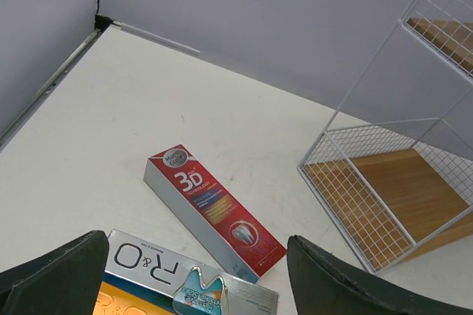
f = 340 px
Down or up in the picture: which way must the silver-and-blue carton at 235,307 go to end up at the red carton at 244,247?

up

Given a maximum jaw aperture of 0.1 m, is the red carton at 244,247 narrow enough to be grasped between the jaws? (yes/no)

Yes

